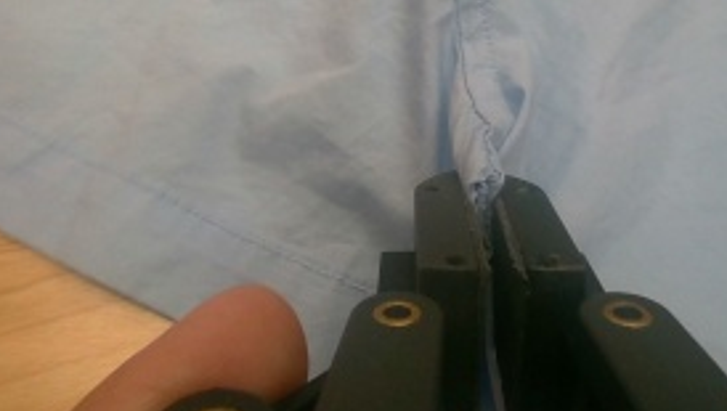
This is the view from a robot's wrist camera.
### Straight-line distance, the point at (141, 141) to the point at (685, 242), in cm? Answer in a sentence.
Measured in 3D, the distance from the point at (141, 141) to the point at (685, 242) is 12.1 cm.

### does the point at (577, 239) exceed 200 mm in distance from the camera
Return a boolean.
False

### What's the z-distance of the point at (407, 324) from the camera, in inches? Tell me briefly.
The depth of the point at (407, 324) is 2.7 in.

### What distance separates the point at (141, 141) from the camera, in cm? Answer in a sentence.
The camera is separated from the point at (141, 141) by 13.1 cm.

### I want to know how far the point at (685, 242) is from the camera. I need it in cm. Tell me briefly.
The point at (685, 242) is at a depth of 12.0 cm.

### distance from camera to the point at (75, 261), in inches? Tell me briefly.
The point at (75, 261) sits 4.7 in from the camera.

